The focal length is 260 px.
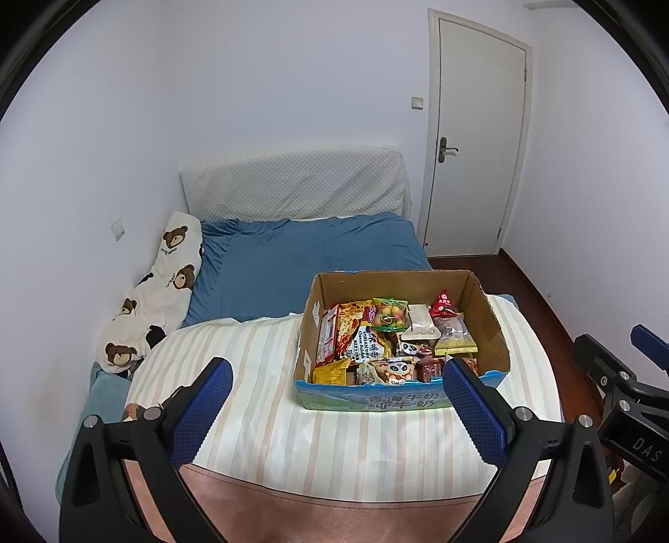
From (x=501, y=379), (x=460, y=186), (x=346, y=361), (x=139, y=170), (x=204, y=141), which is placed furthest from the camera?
(x=460, y=186)

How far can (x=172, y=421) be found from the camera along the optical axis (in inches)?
2.43

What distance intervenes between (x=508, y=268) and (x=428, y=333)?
2043mm

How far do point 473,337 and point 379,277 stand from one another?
9.21 inches

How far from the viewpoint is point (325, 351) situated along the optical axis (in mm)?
463

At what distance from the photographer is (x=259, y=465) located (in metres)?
0.325

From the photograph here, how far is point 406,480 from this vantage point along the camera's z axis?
30.4cm

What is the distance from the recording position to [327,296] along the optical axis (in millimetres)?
553

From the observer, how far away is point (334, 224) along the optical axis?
5.182 ft

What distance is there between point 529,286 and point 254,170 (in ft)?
7.480

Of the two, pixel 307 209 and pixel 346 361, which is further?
pixel 307 209

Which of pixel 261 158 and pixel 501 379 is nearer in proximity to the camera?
pixel 501 379

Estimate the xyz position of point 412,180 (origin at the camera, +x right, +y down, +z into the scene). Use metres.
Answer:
(0.539, -0.738, 1.670)

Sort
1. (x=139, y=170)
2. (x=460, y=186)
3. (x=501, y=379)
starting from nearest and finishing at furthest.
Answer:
1. (x=501, y=379)
2. (x=139, y=170)
3. (x=460, y=186)

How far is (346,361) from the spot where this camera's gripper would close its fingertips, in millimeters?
308

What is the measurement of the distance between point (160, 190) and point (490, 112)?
230.0 cm

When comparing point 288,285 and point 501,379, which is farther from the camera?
point 288,285

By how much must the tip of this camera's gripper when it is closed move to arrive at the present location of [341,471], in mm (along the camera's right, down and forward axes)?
(7, 258, 191)

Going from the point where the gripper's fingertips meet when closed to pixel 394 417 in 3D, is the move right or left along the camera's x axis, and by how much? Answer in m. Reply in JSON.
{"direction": "right", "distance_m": 0.096}

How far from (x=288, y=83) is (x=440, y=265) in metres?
1.774

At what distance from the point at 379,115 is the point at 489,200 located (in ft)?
3.726

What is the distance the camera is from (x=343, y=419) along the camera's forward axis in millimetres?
391

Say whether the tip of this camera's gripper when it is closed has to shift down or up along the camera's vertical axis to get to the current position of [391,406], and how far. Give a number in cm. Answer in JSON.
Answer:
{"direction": "down", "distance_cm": 16.3}

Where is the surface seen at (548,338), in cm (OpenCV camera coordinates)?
(150.3, 39.2, 133.4)

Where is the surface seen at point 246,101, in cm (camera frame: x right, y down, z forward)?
(-56.9, -114.0, 123.1)

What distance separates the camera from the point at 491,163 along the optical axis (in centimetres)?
156.7

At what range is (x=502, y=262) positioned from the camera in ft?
6.655
